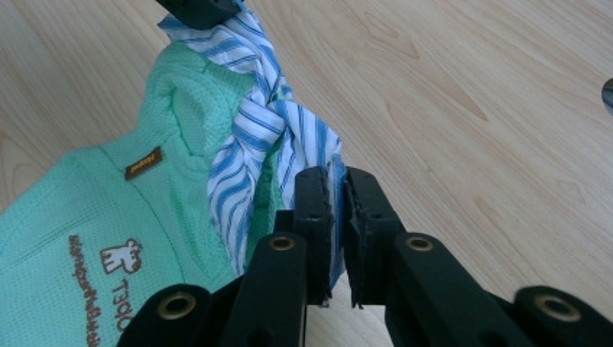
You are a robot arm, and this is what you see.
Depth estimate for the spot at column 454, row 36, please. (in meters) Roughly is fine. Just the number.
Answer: 0.26
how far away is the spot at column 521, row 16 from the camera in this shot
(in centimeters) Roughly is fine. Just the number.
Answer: 27
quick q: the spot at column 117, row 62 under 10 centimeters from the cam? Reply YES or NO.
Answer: NO
